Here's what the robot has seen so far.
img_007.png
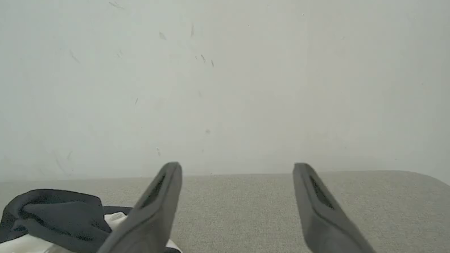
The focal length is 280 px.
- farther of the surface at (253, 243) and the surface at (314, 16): the surface at (314, 16)
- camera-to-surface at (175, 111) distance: 62.6cm
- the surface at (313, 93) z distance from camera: 58.0cm
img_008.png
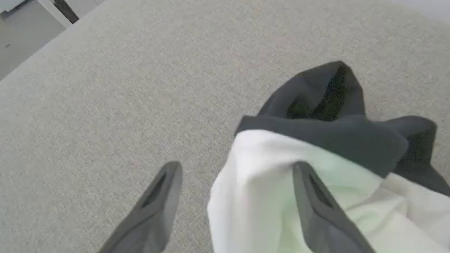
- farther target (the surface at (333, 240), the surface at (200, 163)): the surface at (200, 163)
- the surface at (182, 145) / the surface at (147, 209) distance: 15.7cm
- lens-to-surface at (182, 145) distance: 23.7cm
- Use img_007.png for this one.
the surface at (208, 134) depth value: 63.8cm
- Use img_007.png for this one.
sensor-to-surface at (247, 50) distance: 56.5cm
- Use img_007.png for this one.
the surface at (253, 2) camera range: 53.3cm
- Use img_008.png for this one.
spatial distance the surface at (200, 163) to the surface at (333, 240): 15.9cm
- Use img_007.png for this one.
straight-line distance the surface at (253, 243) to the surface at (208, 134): 34.6cm
